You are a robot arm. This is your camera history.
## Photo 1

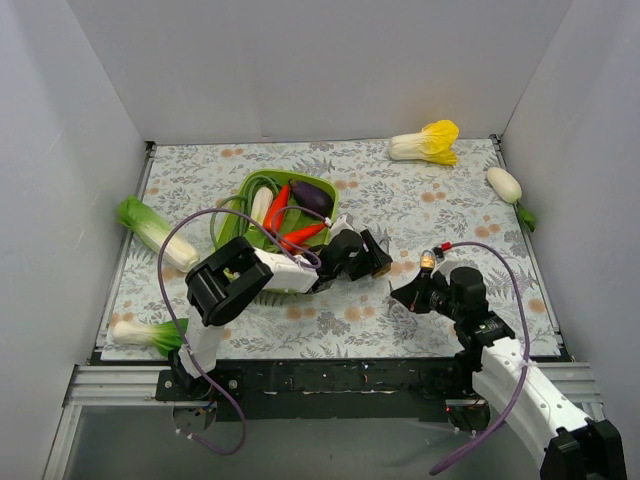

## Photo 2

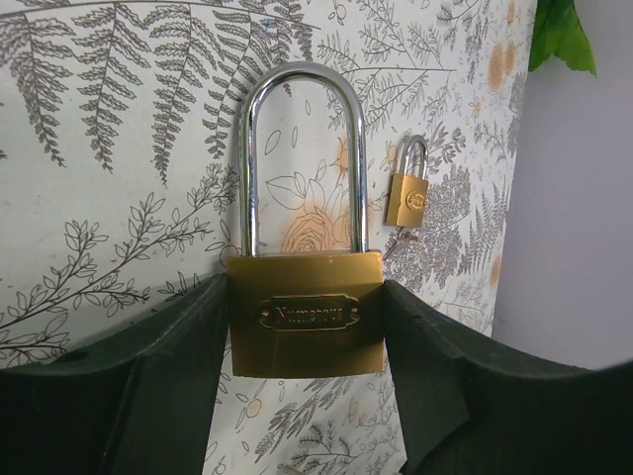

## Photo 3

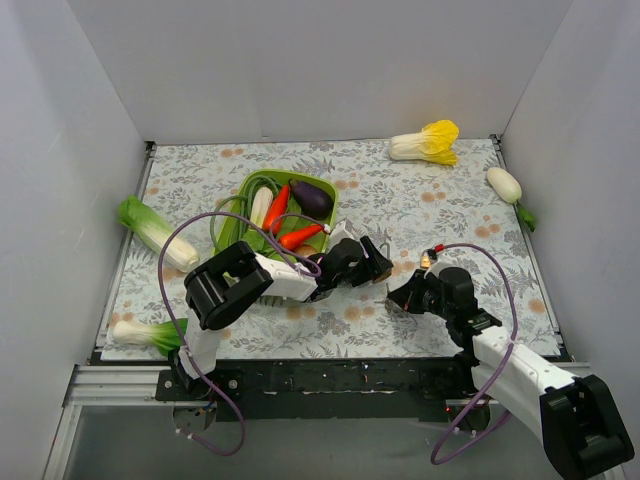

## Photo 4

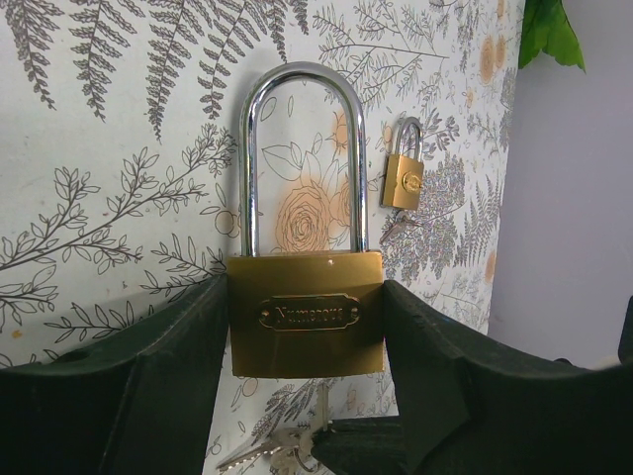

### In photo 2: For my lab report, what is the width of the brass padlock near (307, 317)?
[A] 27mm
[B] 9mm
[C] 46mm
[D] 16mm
[C]

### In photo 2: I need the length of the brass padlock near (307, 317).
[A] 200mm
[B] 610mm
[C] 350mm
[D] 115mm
[D]

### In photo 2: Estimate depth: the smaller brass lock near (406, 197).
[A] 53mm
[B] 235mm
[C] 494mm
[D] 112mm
[B]

